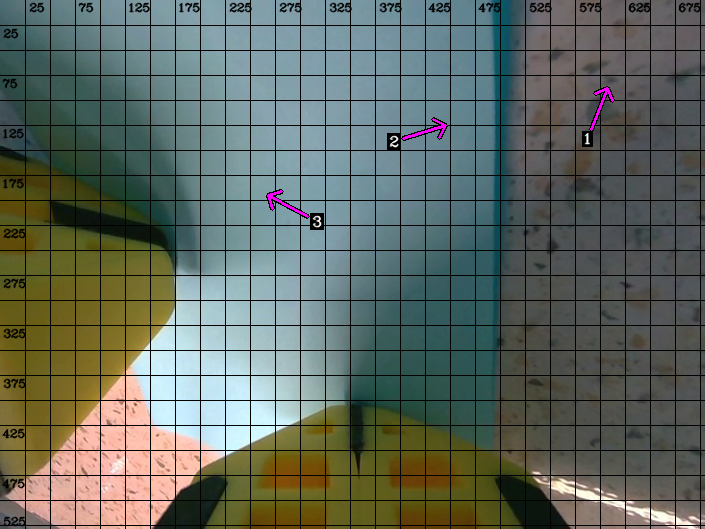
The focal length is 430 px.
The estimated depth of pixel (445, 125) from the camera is 6.1 centimeters.
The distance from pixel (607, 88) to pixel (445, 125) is 2.0 centimeters.
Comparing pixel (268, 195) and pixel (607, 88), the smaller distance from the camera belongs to pixel (607, 88).
